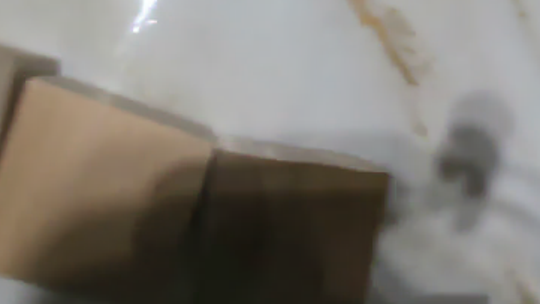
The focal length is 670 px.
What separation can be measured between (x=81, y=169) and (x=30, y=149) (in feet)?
0.051

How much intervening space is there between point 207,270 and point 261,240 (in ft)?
0.064

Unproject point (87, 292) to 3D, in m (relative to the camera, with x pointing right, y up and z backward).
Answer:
(-0.057, -0.044, -0.213)

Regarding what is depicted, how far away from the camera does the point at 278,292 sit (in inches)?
8.64

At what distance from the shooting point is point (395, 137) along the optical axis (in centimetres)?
28.0

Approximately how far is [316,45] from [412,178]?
0.226ft

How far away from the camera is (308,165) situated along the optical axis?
0.710 ft

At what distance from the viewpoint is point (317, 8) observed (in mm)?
271

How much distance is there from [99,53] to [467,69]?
0.148 m

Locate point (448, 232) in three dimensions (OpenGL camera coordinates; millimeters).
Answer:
(77, -35, -288)

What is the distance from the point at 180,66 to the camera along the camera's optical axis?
267 mm

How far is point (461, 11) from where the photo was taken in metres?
0.278

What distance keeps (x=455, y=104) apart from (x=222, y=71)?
0.322 ft

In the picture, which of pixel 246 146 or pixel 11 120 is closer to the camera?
pixel 11 120

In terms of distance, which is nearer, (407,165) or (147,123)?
(147,123)

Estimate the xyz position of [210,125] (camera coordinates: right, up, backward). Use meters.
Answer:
(-0.024, 0.011, -0.271)

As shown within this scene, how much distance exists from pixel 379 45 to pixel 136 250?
12.9cm

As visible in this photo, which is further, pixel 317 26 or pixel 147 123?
pixel 317 26

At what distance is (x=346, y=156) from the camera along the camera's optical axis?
0.912 ft

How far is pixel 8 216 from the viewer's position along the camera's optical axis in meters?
0.208

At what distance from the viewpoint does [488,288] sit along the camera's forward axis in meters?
0.294
